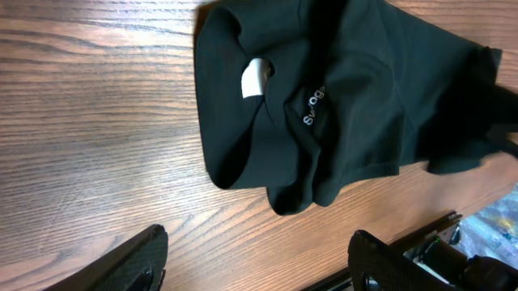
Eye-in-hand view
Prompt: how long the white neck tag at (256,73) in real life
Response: ~3.2 cm

